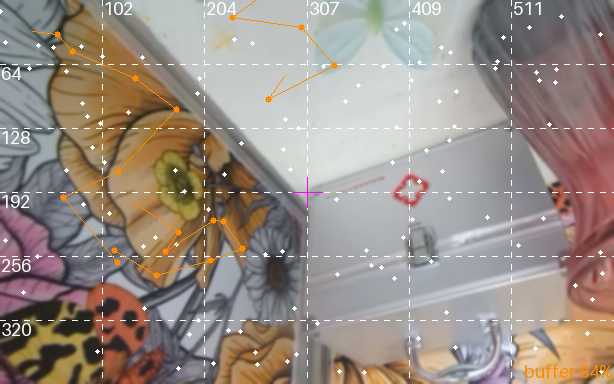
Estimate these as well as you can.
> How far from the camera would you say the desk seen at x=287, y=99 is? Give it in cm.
36 cm.
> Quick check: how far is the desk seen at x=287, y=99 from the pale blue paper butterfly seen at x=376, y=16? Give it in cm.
11 cm.
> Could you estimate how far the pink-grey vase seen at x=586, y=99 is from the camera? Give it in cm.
17 cm.
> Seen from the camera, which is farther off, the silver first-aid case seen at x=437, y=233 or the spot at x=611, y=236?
The silver first-aid case seen at x=437, y=233.
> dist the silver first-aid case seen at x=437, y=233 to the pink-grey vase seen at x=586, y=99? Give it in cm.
18 cm.
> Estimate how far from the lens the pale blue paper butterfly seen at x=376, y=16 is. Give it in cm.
28 cm.
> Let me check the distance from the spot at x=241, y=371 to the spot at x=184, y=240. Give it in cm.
14 cm.
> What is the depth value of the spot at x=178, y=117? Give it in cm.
41 cm.
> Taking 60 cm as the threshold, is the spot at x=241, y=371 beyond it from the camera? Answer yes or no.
No.
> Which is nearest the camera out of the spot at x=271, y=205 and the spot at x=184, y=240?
The spot at x=184, y=240.
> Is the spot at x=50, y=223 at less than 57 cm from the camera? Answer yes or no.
Yes.
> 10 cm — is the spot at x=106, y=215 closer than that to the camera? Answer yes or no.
No.
